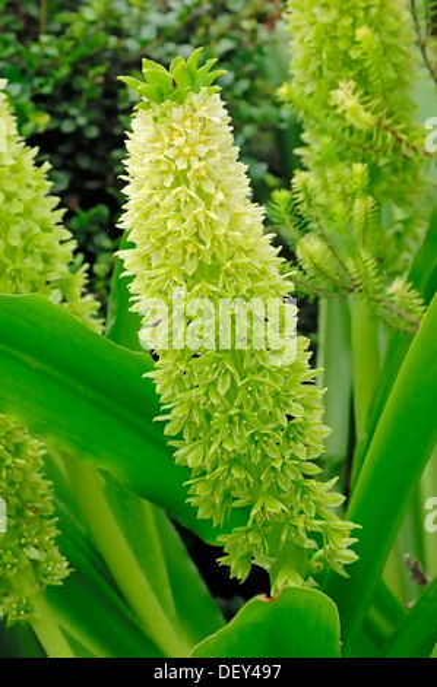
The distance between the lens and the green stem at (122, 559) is 95.1 centimetres.
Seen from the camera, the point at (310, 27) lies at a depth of 100.9 centimetres.
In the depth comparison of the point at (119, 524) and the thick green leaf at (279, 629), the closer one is the thick green leaf at (279, 629).
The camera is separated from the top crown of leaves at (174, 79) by 68.1 centimetres.
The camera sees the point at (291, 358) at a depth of 70.9 centimetres.
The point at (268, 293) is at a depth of 69.9 centimetres.
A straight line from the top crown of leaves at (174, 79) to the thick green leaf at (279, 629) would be 31.1 centimetres long.
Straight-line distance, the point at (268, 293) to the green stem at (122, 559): 32.7 centimetres.
